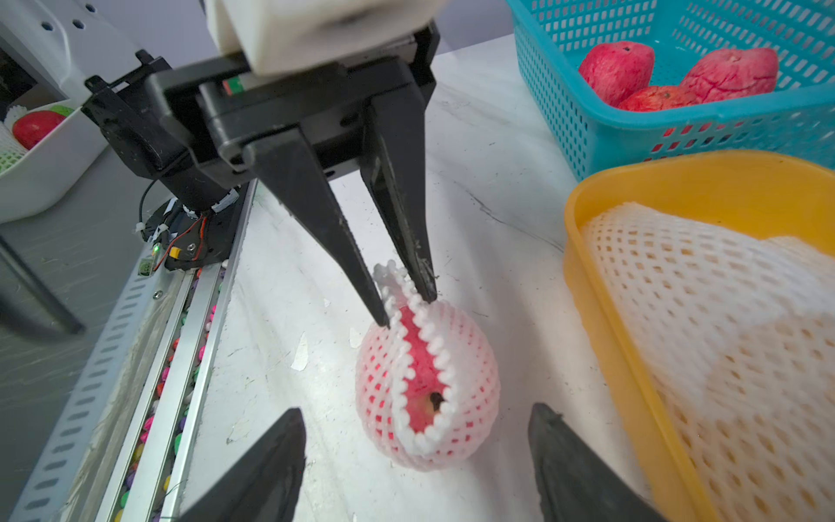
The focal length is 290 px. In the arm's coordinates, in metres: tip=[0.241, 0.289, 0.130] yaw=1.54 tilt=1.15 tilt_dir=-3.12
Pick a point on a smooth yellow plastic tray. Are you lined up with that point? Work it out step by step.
Smooth yellow plastic tray: at (735, 178)
Spot straight below the gripper: (419, 431)
Offset right in the picture ≈ 0.221 m
Offset up in the picture ≈ 0.148 m
Picture right, in the arm's axes = (cos(yaw), sin(yaw)) = (cos(1.54), sin(1.54)) = (0.031, 1.000)
Picture up, in the arm's axes = (-sin(yaw), cos(yaw)) = (-1.000, 0.031)
Move = offset right × picture right + offset up × picture up = 0.221 × (0.031, 1.000) + 0.148 × (-1.000, 0.031) = (-0.141, 0.226) m
New position = tip + move = (0.241, 0.289) + (-0.141, 0.226) = (0.100, 0.515) m
Length of the move = √((-0.141)² + 0.226²) = 0.266 m
Lined up (within 0.02 m)? 0.266 ≥ 0.02, so no
